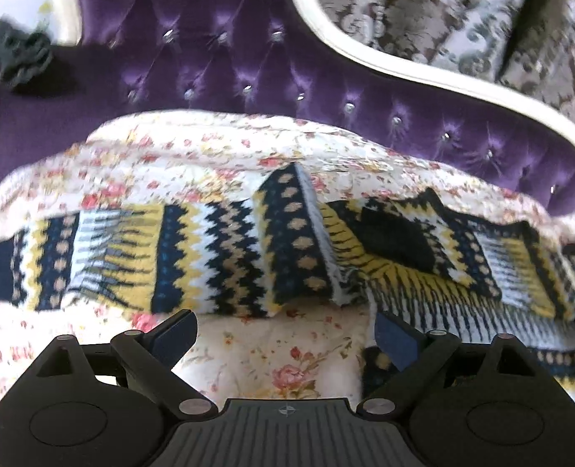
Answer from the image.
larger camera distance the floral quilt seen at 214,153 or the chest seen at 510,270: floral quilt
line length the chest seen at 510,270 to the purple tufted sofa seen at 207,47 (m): 0.554
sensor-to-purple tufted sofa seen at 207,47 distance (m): 0.460
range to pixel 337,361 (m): 0.169
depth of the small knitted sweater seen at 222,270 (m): 0.220
